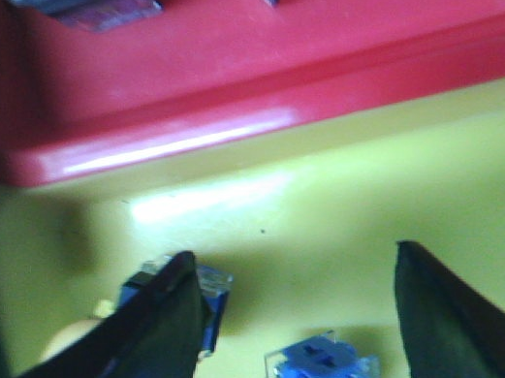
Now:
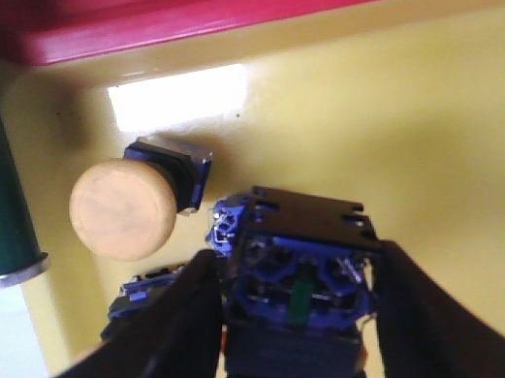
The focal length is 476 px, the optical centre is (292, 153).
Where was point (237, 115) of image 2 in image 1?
[262, 231]
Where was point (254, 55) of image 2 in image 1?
[281, 158]
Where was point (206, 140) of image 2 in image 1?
[228, 258]
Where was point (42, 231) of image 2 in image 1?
out of view
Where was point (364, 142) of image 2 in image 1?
hidden
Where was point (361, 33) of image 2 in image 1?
[410, 127]
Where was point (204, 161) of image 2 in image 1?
[218, 294]
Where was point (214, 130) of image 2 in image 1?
[236, 247]
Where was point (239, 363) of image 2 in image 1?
moved
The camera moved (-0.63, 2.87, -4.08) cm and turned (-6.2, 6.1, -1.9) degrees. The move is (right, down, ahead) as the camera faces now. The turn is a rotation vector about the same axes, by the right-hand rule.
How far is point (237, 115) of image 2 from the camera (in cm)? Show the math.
In image 1: (262, 231)
Lens distortion: small
With the camera's turn undone = (262, 231) rotated by (6.2, -6.1, 1.9) degrees = (209, 178)
Parallax in y = 178 - 115 = 63 px
Pixels from centre = 178 - 153 = 25 px
Depth = (focal length * move down - pixels from centre * move ahead) / parallax = (476 * 2.87 - 25 * (-4.08)) / 63 = (1366.12 - (-102)) / 63 = 1468.12 / 63 = 23.3 cm
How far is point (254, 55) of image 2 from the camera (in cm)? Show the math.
In image 1: (281, 158)
Lens distortion: small
With the camera's turn undone = (281, 158) rotated by (6.2, -6.1, 1.9) degrees = (230, 105)
Parallax in y = 105 - 55 = 50 px
Pixels from centre = 105 - 153 = -48 px
Depth = (focal length * move down - pixels from centre * move ahead) / parallax = (476 * 2.87 - (-48) * (-4.08)) / 50 = (1366.12 - 195.84) / 50 = 1170.28 / 50 = 23.4 cm
